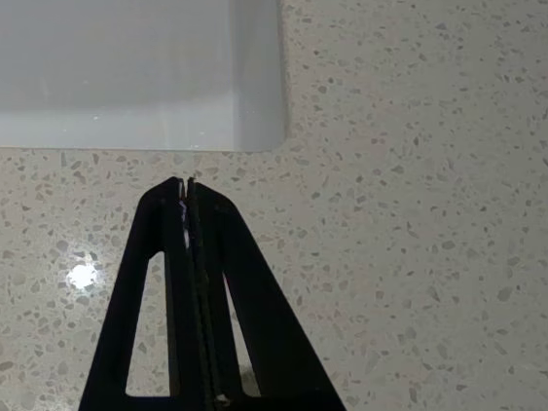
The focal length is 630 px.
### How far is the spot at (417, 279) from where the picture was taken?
Around 22.9 centimeters

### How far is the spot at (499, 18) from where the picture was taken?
Around 30.8 centimeters

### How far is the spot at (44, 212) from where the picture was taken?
Around 22.7 centimeters

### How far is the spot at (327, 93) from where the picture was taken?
Around 27.2 centimeters

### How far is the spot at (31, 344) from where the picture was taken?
Around 20.0 centimeters

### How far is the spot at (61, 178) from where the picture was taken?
Around 23.5 centimeters

